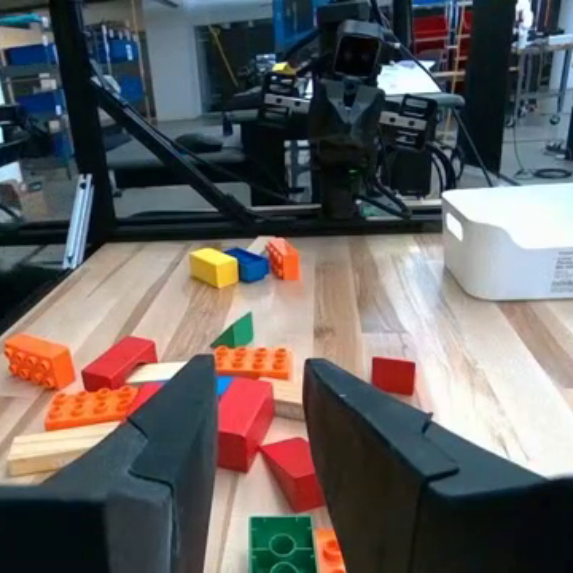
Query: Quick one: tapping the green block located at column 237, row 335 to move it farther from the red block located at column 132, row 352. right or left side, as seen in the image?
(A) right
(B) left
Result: B
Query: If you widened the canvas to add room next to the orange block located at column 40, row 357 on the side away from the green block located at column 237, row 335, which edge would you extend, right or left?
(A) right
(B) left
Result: B
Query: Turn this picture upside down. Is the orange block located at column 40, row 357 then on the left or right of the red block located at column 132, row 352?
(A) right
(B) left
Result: A
